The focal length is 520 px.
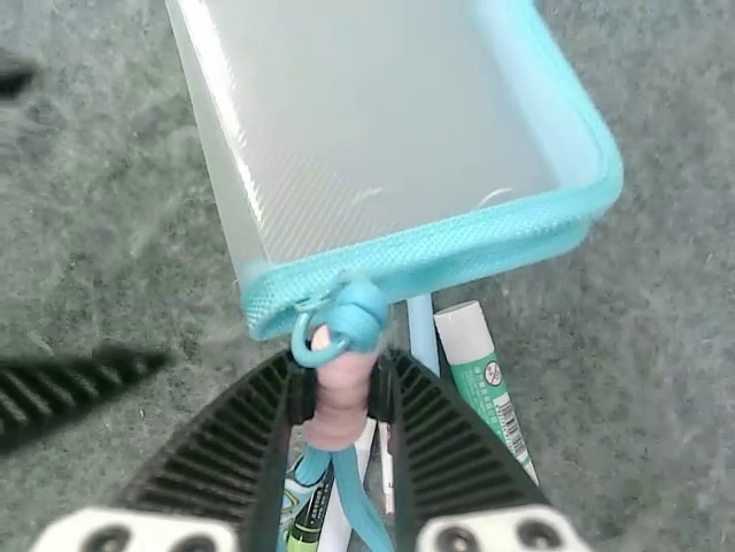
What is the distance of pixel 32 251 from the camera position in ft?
0.673

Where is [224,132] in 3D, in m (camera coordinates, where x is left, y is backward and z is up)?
(0.063, -0.210, 0.058)

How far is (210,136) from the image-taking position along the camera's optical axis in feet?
0.700

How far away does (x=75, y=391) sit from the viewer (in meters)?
0.114

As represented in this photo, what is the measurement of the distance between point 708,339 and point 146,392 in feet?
0.812

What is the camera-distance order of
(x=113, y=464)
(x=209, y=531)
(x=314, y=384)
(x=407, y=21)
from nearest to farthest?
(x=209, y=531) < (x=314, y=384) < (x=113, y=464) < (x=407, y=21)

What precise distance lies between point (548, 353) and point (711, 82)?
15.2 cm

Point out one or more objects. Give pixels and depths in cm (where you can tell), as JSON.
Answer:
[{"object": "yellow-green marker", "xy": [304, 519], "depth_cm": 20.0}, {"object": "round green-and-white tube", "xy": [482, 385], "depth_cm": 20.9}, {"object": "thin pale blue pen", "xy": [422, 334], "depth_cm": 21.6}, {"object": "stationery", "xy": [459, 381]}, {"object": "pouch", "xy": [379, 128]}]

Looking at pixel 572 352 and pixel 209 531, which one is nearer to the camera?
pixel 209 531

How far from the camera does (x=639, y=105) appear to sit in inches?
9.48

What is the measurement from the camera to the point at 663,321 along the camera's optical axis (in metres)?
0.237

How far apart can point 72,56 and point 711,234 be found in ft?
0.950

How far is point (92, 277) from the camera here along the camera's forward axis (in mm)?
208

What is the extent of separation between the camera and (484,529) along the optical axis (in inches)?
2.96

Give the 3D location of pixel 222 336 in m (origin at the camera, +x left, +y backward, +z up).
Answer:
(0.064, -0.213, -0.025)

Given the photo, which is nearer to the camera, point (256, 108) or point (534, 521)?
point (534, 521)

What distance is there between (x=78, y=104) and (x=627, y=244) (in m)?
0.242

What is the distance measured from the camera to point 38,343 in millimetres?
204
